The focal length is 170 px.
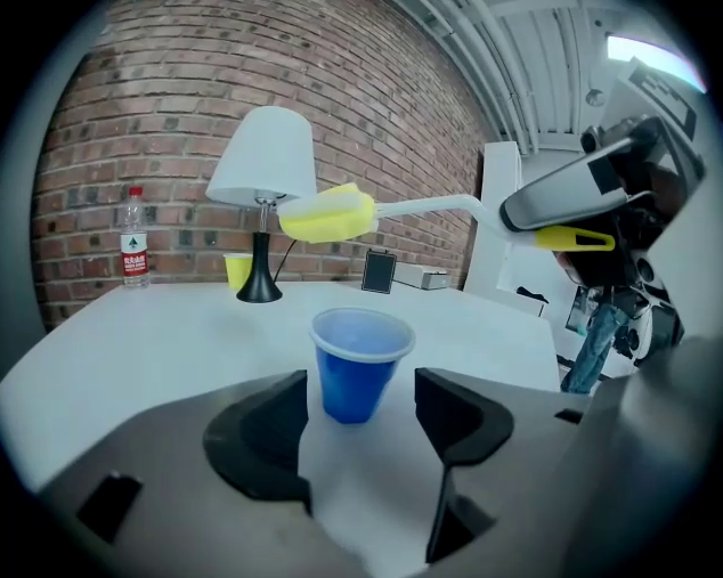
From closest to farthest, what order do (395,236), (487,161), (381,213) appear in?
(381,213) < (395,236) < (487,161)

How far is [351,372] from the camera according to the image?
9.4 centimetres

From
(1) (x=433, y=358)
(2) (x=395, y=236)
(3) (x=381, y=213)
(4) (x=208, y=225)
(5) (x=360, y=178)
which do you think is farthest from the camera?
(2) (x=395, y=236)

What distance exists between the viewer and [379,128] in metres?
0.515

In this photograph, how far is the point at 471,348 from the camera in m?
0.258

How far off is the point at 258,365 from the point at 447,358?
245 millimetres

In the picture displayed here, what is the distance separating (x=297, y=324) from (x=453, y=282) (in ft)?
4.172

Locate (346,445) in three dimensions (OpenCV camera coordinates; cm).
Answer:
(-1.1, 11.3, 9.9)

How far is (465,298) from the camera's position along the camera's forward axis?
635 millimetres

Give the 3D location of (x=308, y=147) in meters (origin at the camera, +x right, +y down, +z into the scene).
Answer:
(-0.099, -0.264, 0.260)

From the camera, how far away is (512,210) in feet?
0.257

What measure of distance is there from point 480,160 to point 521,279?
1.356 metres

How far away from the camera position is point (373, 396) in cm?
10.6

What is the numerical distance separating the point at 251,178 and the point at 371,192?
481 mm

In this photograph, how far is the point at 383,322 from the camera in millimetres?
137

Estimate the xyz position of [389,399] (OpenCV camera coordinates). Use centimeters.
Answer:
(2.7, 10.7, 14.9)

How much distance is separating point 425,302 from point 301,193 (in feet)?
1.400

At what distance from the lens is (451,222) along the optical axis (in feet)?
3.259

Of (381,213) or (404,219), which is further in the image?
(404,219)

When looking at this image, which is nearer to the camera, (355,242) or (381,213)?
(381,213)

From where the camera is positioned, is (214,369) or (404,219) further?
(404,219)

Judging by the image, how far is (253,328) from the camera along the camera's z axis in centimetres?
22.5

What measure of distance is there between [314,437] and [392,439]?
0.196 feet
